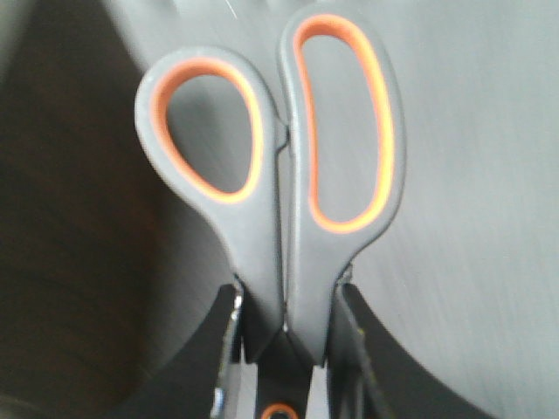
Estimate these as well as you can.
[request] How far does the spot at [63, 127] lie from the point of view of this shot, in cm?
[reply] It's 23 cm away.
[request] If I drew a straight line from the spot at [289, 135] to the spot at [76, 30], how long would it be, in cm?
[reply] Best guess: 20 cm.
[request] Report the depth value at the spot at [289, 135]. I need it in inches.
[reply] 4 in.
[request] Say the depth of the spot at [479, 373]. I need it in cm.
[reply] The depth is 29 cm.
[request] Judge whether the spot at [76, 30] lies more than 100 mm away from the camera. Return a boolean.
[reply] True
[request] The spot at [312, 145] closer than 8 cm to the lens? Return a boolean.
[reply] False
